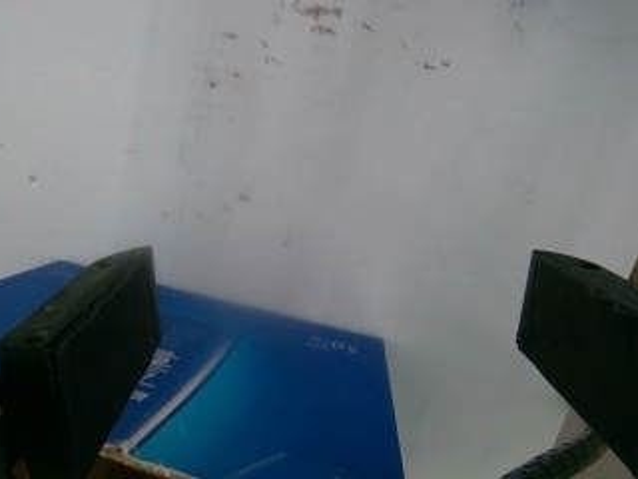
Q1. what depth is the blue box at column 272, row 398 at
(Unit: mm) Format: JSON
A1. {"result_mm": 208}

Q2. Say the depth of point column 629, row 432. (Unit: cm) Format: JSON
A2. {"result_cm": 7.3}

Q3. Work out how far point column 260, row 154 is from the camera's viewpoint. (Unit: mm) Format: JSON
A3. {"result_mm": 286}

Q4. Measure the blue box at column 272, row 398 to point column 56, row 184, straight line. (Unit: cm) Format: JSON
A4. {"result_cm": 22.2}

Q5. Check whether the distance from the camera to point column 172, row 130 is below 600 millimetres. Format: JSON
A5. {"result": true}

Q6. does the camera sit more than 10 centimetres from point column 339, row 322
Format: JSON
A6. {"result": true}

